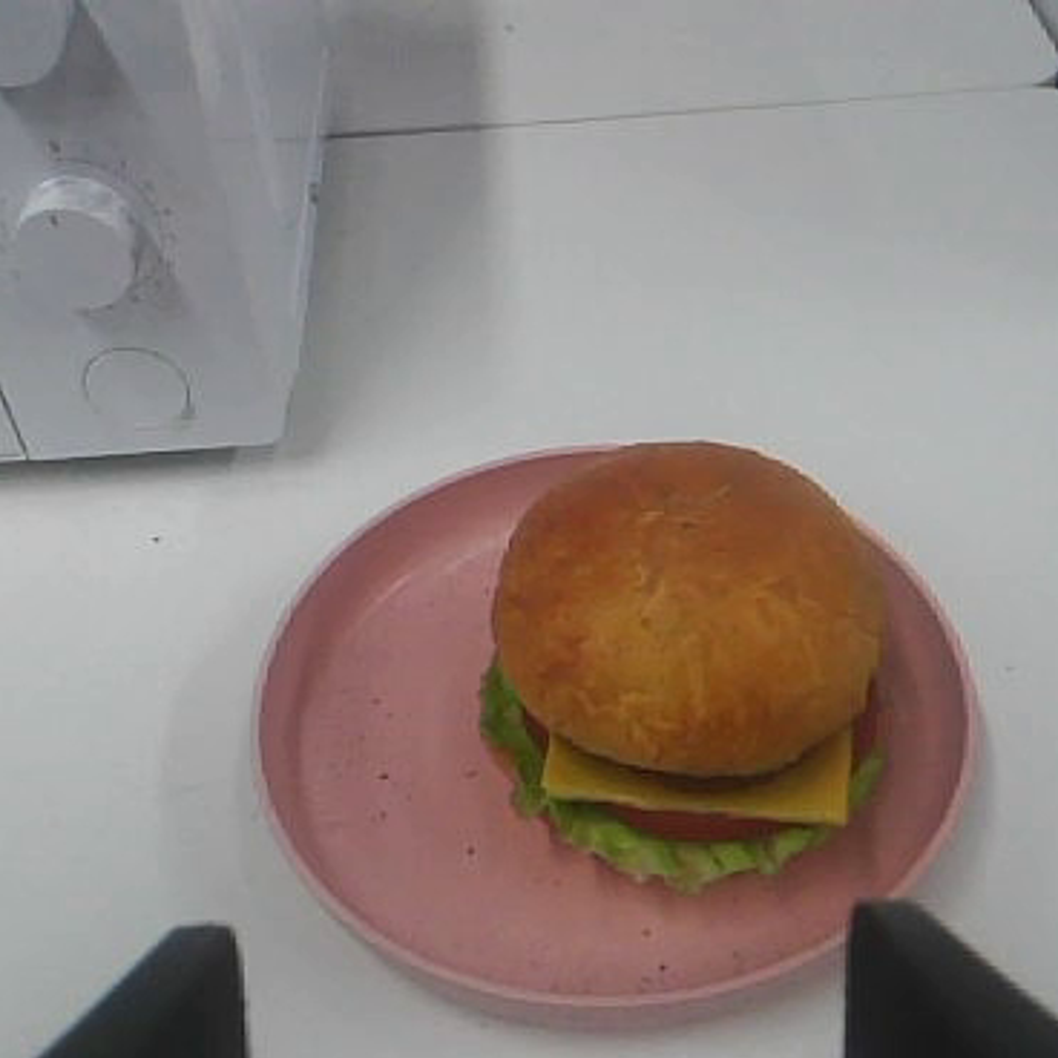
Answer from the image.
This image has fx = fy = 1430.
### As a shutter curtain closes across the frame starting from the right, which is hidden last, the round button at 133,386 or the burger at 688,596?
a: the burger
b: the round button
b: the round button

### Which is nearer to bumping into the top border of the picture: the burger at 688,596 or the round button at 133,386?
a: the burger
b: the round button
b: the round button

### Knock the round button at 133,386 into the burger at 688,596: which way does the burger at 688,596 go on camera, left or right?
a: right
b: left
a: right

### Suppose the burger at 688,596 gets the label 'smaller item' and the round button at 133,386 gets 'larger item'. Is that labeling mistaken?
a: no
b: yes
b: yes

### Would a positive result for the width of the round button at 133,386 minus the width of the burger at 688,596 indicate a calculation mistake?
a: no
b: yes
b: yes

